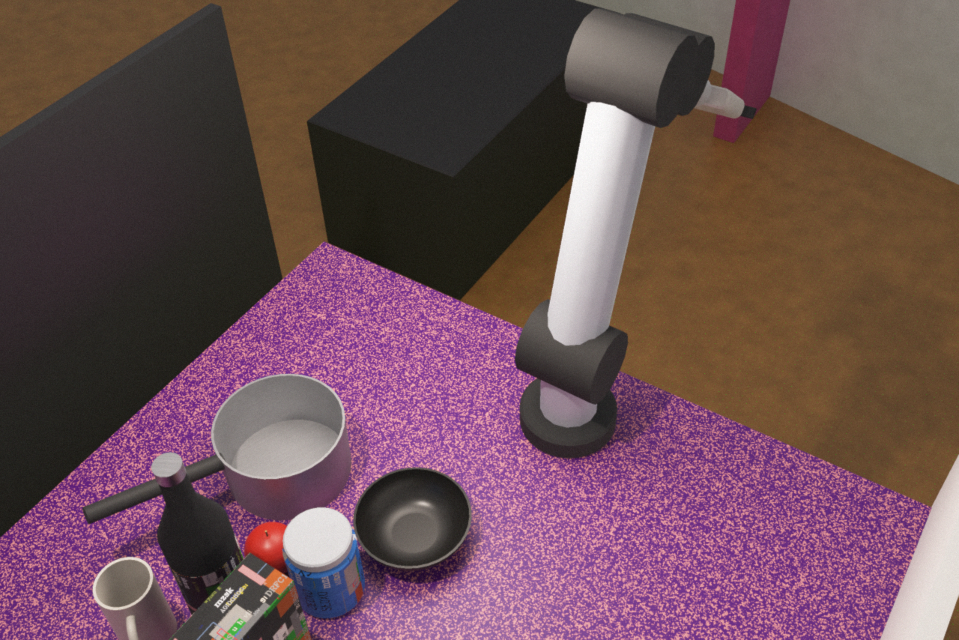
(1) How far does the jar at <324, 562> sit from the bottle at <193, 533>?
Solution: 15cm
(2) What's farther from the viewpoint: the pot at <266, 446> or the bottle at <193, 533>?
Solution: the pot
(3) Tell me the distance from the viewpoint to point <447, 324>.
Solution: 155cm
